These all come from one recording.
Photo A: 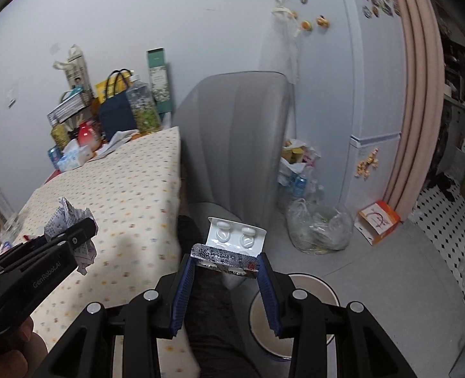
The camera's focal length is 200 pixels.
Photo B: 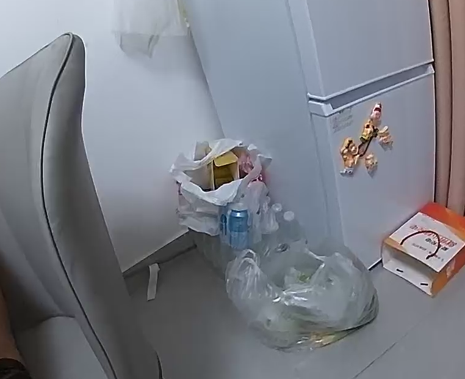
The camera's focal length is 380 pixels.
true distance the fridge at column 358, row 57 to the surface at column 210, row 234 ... 64 centimeters
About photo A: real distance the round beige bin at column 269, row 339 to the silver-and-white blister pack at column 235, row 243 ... 43 centimeters
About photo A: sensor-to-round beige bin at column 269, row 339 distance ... 38 centimeters
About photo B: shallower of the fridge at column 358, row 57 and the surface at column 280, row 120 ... the fridge at column 358, row 57
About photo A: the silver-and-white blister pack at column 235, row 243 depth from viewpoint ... 14 centimeters
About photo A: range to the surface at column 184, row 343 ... 17 centimeters
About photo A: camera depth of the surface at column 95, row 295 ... 18 centimeters
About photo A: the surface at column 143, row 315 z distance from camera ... 6 centimeters
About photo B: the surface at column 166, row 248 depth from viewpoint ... 140 centimeters
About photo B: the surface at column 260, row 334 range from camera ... 94 centimeters
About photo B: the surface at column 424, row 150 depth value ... 103 centimeters
